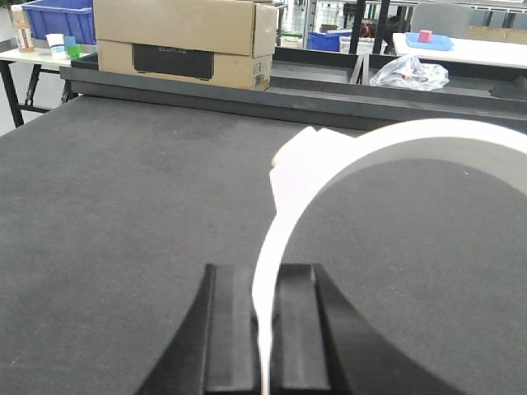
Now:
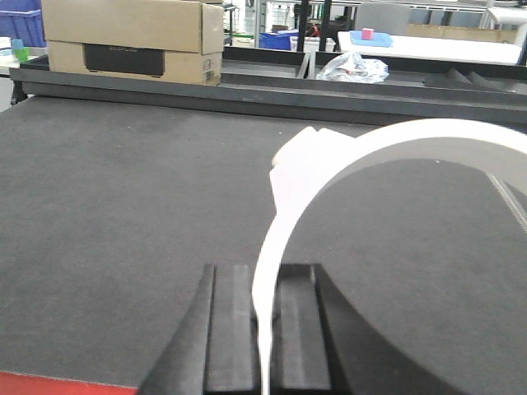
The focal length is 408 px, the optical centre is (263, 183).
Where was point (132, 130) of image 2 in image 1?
[178, 135]
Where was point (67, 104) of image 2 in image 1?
[114, 105]
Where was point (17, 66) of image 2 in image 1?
[69, 63]
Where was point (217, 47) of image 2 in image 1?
[269, 49]
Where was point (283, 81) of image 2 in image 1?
[336, 86]
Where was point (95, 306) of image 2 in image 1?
[130, 339]
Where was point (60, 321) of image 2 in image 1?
[91, 355]
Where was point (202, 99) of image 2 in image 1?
[251, 104]
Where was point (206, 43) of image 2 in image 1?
[257, 45]
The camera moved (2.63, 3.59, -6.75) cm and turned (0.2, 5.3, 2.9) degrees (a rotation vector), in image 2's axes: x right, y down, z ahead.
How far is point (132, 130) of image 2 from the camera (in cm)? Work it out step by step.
In image 1: (178, 135)
Lens distortion: small
Corrected for the turn = (178, 135) rotated by (-0.2, -5.3, -2.9) degrees = (135, 141)
Parallax in y = 141 - 130 = 11 px
Pixels from centre = 141 - 183 = -42 px
Depth = (focal length × move down - pixels from centre × move ahead) / parallax = (408 × 3.59 - (-42) × (-6.75)) / 11 = (1464.72 - 283.5) / 11 = 1181.22 / 11 = 107.4 cm
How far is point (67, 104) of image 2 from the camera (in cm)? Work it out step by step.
In image 1: (114, 105)
Lens distortion: small
Corrected for the turn = (114, 105) rotated by (-0.2, -5.3, -2.9) degrees = (66, 112)
Parallax in y = 112 - 104 = 8 px, too small to triangulate
Estimated depth ≈ 121.0 cm
